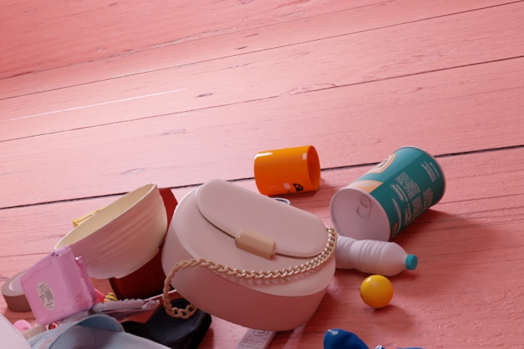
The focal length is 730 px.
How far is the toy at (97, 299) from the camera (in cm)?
103.2
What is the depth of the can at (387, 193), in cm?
104.2
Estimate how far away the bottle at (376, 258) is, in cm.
96.8
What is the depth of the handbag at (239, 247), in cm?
92.6
